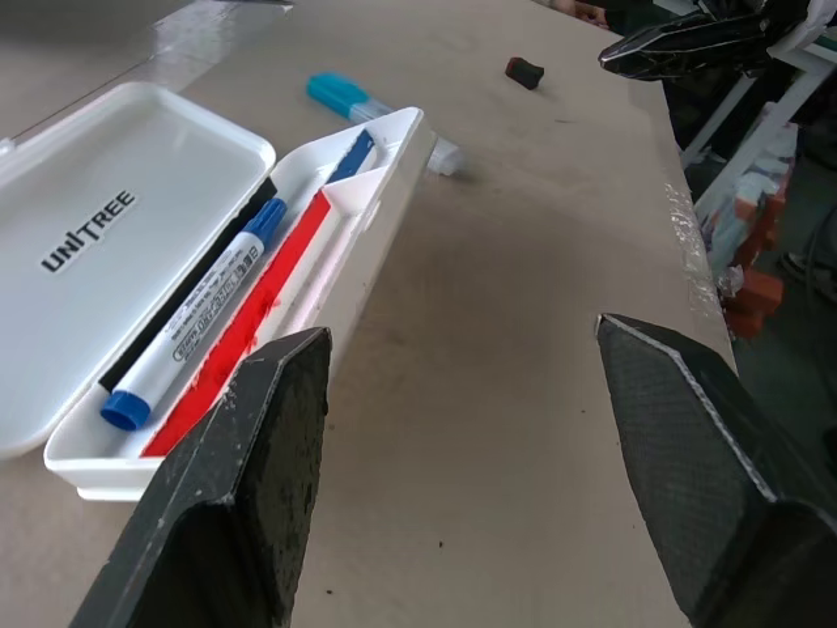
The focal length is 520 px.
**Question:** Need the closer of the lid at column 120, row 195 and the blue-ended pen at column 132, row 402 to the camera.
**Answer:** blue-ended pen

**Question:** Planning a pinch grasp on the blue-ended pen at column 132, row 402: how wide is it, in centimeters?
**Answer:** 1.2

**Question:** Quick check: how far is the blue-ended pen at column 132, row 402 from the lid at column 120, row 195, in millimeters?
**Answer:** 105

